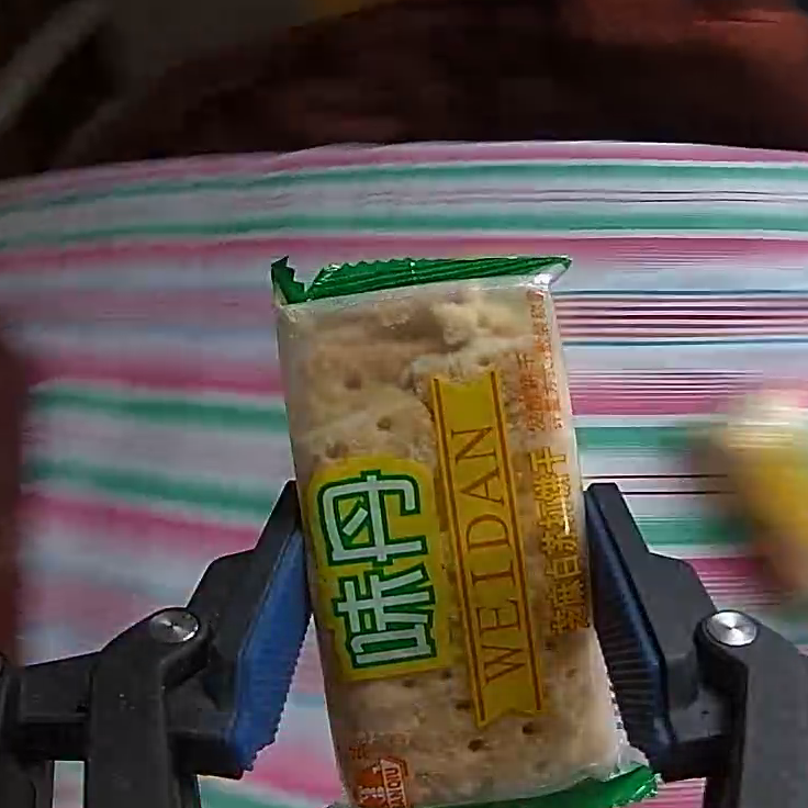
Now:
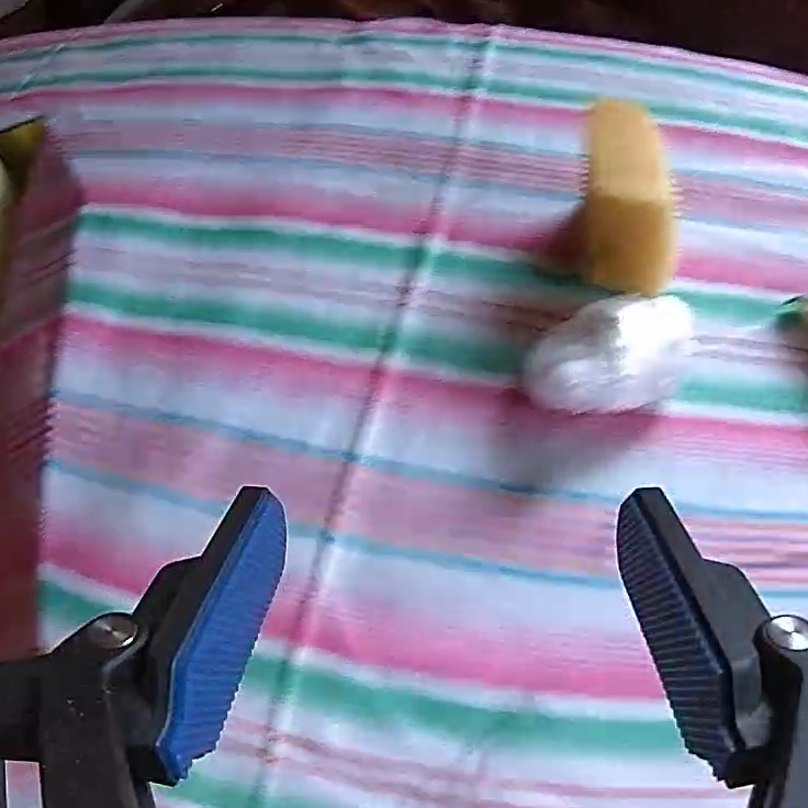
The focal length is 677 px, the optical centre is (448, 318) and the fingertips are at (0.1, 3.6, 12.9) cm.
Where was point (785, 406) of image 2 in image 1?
[687, 539]
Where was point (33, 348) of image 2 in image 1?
[7, 529]
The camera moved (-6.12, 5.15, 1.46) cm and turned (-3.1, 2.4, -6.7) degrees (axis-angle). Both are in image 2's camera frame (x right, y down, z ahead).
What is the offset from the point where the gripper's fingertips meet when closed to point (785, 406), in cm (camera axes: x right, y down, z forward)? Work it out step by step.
Same point in image 1: (687, 539)
Lens distortion: too large to triangulate
Depth by eye ≈ 25.1 cm
Right of the camera ≈ 13.8 cm
Down from the camera ≈ 3.6 cm
From the fingertips = (right, down, depth) - fingertips = (13.8, 3.6, 25.1) - (0.1, 3.6, 12.9) = (13.7, 0.0, 12.2) cm
Would the fingertips close on that exact spot? no
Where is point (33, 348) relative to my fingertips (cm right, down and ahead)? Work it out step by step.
Same point in image 1: (7, 529)
Lens distortion: too large to triangulate
Depth by eye ≈ 24.9 cm
Right of the camera ≈ -17.7 cm
Down from the camera ≈ 1.3 cm
From the fingertips = (right, down, depth) - fingertips = (-17.7, 1.3, 24.9) - (0.1, 3.6, 12.9) = (-17.8, -2.3, 12.0) cm
Would the fingertips close on that exact spot? no
